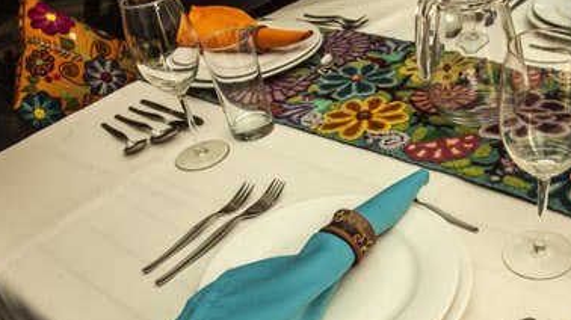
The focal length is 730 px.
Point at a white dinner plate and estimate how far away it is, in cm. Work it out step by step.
Location: (364, 292)
Edges: (210, 264), (449, 304)
Size in the image = sqrt((449 - 210)^2 + (304 - 264)^2) = 242 px
Real size ≈ 20.6 cm
Depth = focal length * real size / size in the image = 730 * 20.6 / 242 = 62.1 cm
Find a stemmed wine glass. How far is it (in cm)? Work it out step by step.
Location: (546, 129)
Edges: (537, 276), (552, 29)
Size in the image = sqrt((552 - 537)^2 + (276 - 29)^2) = 247 px
Real size ≈ 22.0 cm
Depth = focal length * real size / size in the image = 730 * 22.0 / 247 = 65.0 cm
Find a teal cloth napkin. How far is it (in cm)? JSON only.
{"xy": [275, 302], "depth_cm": 58.4}
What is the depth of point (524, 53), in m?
0.640
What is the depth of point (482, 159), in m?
0.813
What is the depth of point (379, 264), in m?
0.655
